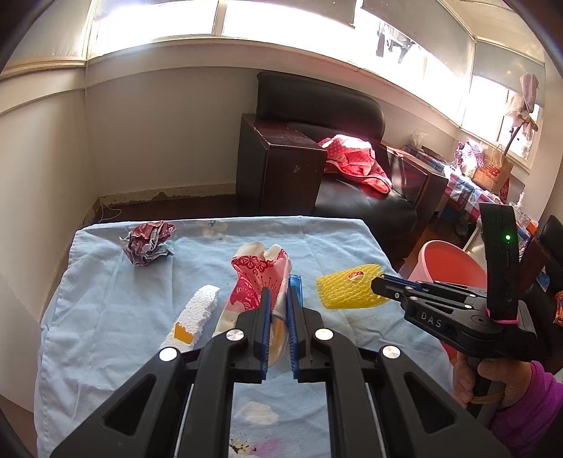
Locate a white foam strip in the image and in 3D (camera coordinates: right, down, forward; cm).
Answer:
(197, 310), at (-8.3, 7.2, 20.0)

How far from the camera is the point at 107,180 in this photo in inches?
38.43

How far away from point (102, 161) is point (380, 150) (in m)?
1.58

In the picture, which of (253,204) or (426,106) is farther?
(426,106)

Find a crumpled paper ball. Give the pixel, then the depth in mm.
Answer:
[150, 241], 235 mm

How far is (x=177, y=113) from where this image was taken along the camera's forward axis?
35.89 inches

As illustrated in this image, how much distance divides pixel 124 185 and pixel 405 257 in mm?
1718

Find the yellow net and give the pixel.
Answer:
(338, 292)

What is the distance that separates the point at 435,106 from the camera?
125.0 centimetres

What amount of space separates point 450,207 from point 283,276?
7.245ft

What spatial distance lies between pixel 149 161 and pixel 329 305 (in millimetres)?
1251

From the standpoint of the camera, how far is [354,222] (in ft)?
1.26

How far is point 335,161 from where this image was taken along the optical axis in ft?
2.91

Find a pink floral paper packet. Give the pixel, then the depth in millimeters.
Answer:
(260,275), 146 millimeters

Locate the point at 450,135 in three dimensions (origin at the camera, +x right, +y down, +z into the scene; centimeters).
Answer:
(174.1, -105.8, 150.4)

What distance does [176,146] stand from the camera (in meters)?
1.03

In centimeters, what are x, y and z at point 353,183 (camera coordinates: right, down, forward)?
(31.8, -24.1, 88.2)

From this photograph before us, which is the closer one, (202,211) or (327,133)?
(327,133)

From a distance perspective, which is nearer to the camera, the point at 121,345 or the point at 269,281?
the point at 269,281

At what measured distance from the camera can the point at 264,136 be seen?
0.60 meters

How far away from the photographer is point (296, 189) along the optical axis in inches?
24.86
